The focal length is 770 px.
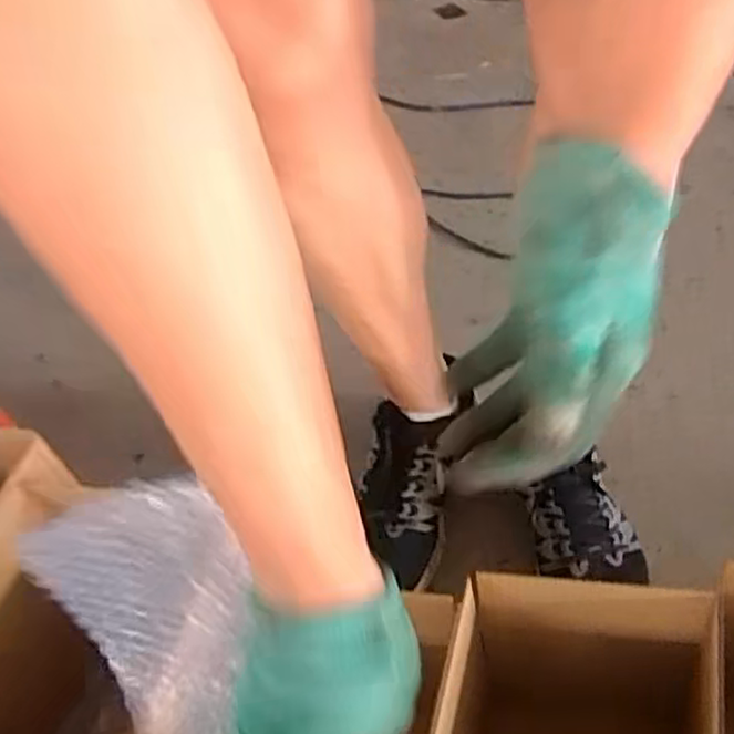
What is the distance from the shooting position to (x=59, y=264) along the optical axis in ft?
1.060

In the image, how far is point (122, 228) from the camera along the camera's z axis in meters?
0.309

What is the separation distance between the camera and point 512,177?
1.357 metres

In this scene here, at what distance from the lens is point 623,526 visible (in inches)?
27.75

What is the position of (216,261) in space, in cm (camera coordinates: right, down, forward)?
(-5.1, -3.5, 32.3)

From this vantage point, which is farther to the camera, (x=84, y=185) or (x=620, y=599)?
(x=620, y=599)

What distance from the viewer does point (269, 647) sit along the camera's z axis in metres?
0.333

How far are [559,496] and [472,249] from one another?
1.595ft

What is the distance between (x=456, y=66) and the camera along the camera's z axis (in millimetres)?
1602

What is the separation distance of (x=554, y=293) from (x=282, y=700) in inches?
8.04

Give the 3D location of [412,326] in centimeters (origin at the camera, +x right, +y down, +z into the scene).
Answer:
(4.9, -3.0, 70.4)

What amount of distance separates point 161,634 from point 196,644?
2.3 centimetres

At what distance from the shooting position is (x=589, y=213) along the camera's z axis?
0.308 m

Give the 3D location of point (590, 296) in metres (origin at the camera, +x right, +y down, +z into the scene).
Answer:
(0.094, -0.028, 0.311)

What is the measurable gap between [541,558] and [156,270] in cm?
49.8

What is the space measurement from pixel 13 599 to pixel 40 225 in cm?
40.9

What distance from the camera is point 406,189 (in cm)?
63.2

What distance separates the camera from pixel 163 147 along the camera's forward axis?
0.312 m
